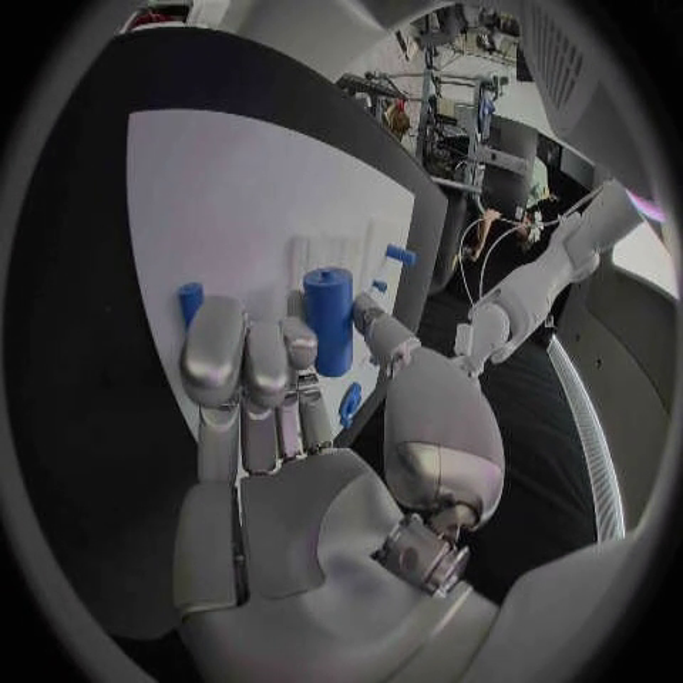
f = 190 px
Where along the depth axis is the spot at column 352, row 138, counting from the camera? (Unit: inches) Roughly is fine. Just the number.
6
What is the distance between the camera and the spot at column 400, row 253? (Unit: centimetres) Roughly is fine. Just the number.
25
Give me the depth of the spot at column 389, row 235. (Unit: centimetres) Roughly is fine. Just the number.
27
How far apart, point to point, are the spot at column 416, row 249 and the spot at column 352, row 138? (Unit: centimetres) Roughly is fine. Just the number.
30
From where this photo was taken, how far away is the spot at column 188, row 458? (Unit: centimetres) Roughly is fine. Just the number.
13
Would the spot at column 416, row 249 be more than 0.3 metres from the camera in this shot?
Yes
